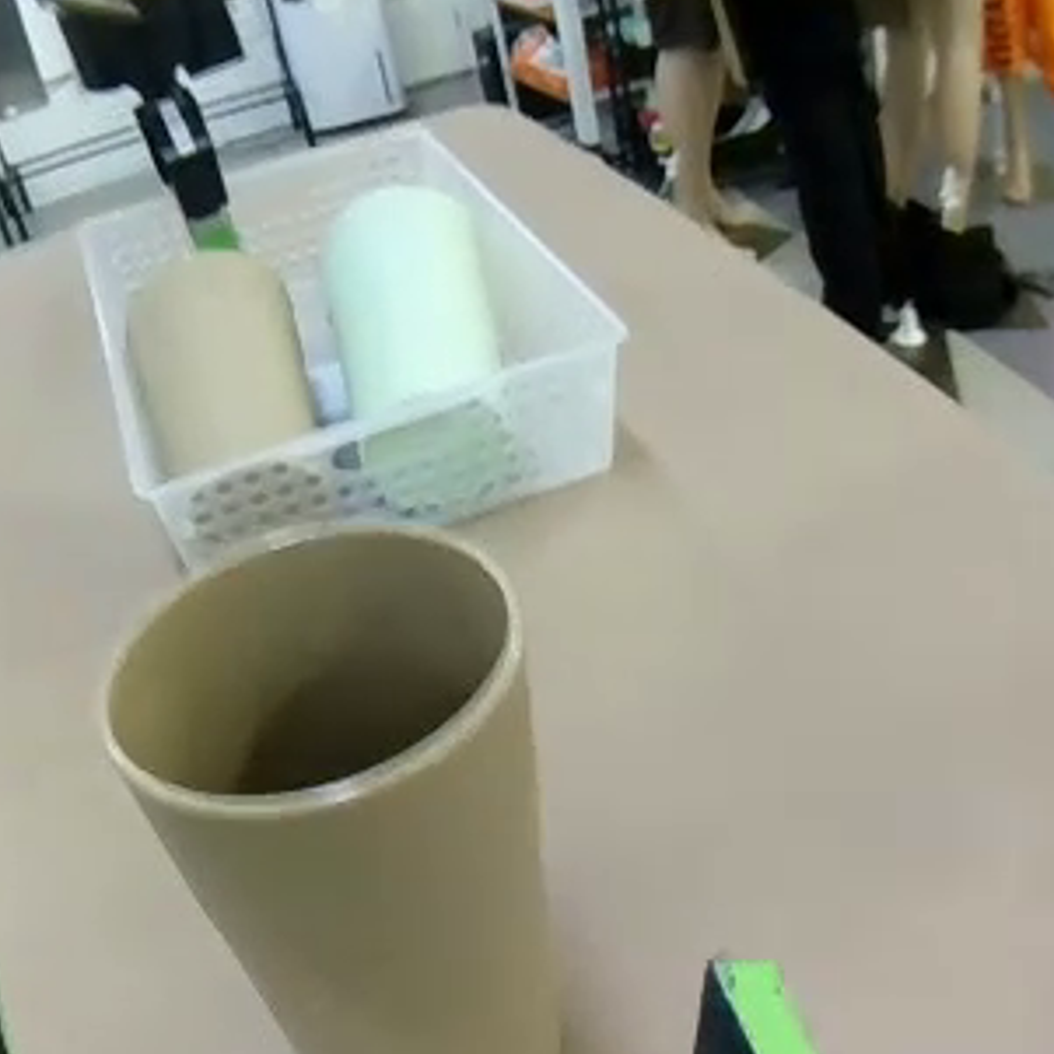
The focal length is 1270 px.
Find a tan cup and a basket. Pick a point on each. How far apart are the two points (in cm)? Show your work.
Tan cup: pixel (316, 716), depth ~ 30.3 cm
Basket: pixel (519, 435), depth ~ 52.5 cm
Offset across the image ~ 12.8 cm
Depth offset = 52.5 - 30.3 = 22.2 cm
Straight-line distance = sqrt(offset across the image**2 + depth offset**2) = sqrt(12.8**2 + 22.2**2) = 25.6 cm
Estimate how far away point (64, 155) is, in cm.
387.7
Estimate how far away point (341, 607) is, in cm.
29.0
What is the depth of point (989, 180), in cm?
259.5
